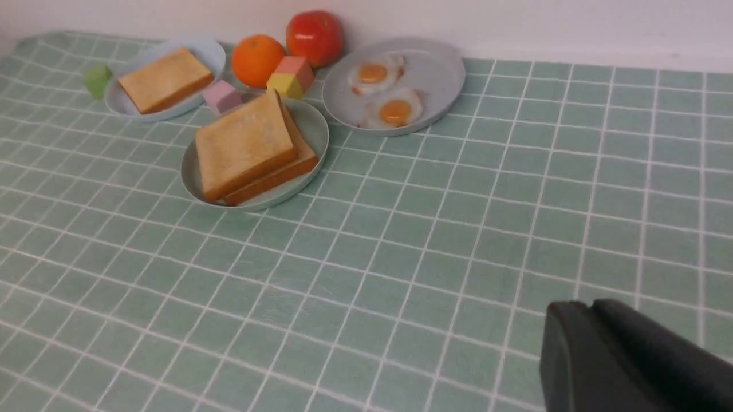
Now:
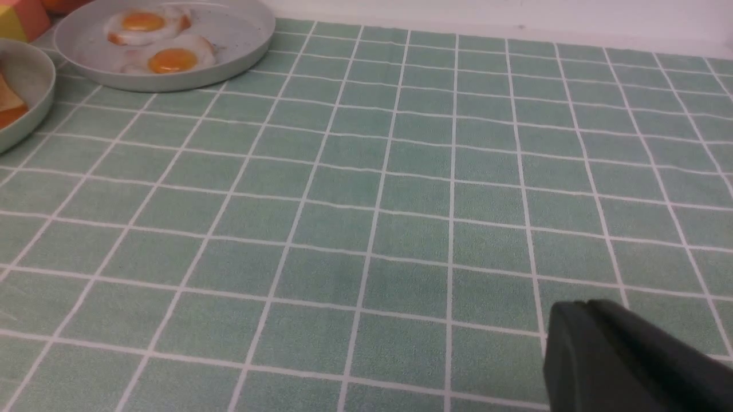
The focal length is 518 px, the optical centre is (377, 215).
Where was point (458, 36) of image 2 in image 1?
[615, 69]
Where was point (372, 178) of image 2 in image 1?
[529, 211]
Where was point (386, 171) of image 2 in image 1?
[539, 205]
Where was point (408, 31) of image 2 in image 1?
[571, 65]
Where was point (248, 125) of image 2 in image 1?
[445, 163]
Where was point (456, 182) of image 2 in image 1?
[591, 215]
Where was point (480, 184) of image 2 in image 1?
[609, 218]
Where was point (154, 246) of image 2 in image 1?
[395, 254]
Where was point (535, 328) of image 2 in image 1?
hidden
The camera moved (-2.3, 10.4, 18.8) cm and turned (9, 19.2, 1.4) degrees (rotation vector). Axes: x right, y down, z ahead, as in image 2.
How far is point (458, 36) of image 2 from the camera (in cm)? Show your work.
Same point in image 1: (615, 69)
Lens distortion: small
Without the rotation = (615, 69) rotated by (-9, -19.2, -1.4) degrees = (420, 160)
Parallax in y = 160 - 36 = 124 px
Pixels from centre = 160 - 215 = -55 px
Depth = (focal length * move down - pixels from centre * move ahead) / parallax = (518 * 10.4 - (-55) * 18.8) / 124 = (5387.2 - (-1034)) / 124 = 6421.2 / 124 = 51.8 cm
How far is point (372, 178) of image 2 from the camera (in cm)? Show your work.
Same point in image 1: (529, 211)
Lens distortion: small
Without the rotation = (529, 211) rotated by (-9, -19.2, -1.4) degrees = (352, 291)
Parallax in y = 291 - 178 = 113 px
Pixels from centre = 291 - 215 = 76 px
Depth = (focal length * move down - pixels from centre * move ahead) / parallax = (518 * 10.4 - 76 * 18.8) / 113 = (5387.2 - 1428.8) / 113 = 3958.4 / 113 = 35.0 cm
